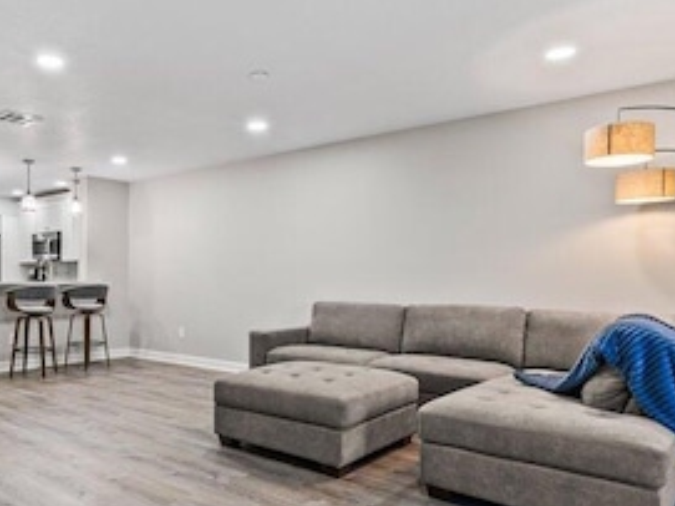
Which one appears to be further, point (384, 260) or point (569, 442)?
point (384, 260)

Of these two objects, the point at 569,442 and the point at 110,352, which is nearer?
the point at 569,442

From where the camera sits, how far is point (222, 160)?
666 centimetres

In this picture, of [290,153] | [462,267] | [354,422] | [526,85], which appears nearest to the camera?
[354,422]

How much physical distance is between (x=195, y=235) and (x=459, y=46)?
4.33 meters

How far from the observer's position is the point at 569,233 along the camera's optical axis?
4.89 metres

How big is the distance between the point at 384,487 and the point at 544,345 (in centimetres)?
195

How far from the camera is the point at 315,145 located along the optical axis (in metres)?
6.15

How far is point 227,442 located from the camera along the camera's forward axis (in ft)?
12.1

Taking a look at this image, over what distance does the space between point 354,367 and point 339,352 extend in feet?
2.70

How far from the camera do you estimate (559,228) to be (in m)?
4.93

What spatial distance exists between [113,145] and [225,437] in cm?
339

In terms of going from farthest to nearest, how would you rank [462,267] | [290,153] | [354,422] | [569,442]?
[290,153], [462,267], [354,422], [569,442]

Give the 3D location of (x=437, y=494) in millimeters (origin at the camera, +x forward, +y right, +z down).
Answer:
(3069, 462, 1251)

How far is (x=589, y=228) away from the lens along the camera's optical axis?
481 centimetres

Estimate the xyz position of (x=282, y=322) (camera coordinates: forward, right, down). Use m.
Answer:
(6.38, -0.68, 0.79)

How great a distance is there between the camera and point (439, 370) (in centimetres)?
440

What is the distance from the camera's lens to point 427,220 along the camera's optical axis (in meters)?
5.52

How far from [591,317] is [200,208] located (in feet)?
14.4

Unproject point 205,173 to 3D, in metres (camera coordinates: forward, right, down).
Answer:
(7.01, -1.70, -0.96)

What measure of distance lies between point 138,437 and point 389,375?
1775 millimetres

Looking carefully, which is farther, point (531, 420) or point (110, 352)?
point (110, 352)

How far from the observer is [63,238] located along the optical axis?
347 inches
